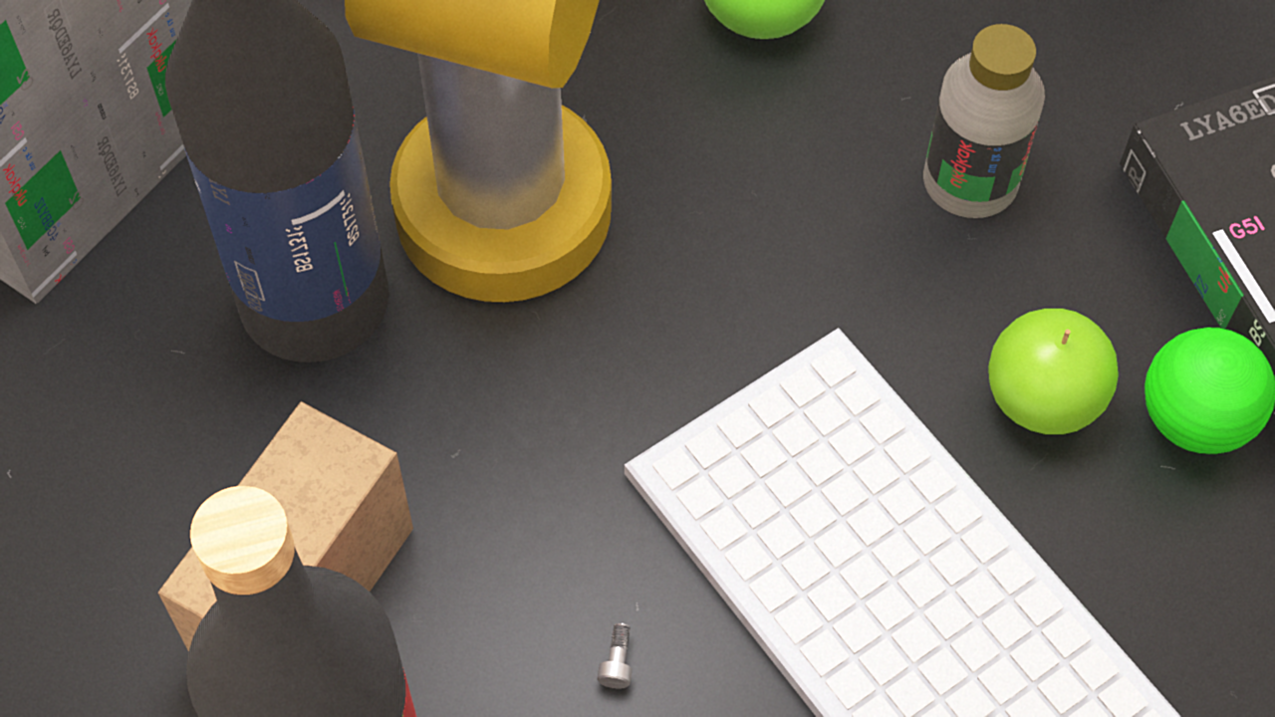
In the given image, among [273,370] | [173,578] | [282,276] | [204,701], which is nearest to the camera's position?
[204,701]

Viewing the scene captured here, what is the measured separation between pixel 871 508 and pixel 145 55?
0.413m

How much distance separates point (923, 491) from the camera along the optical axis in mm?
961

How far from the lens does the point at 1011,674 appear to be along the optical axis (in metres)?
0.917

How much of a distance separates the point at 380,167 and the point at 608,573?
0.854 ft

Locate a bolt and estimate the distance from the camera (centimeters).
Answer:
(616, 664), 92.0 centimeters

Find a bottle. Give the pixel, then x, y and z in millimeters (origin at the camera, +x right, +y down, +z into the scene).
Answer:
[985, 124], at (169, -113, 990)

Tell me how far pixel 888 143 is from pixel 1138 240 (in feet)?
0.456

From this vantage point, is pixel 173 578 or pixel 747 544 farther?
pixel 747 544

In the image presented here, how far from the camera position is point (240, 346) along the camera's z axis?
40.08 inches

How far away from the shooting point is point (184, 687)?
930 millimetres

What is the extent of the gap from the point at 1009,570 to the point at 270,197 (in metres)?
0.375

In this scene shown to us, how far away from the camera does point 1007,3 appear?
1126 mm

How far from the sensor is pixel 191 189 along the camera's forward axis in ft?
3.490

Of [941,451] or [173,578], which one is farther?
[941,451]

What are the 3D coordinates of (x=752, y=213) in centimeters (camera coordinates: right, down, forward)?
(6.0, -7.5, 105.8)

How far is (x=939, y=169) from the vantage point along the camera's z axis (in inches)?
40.89

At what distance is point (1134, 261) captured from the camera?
1.044 m

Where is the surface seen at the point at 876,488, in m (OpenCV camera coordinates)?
(0.112, 0.061, 0.962)
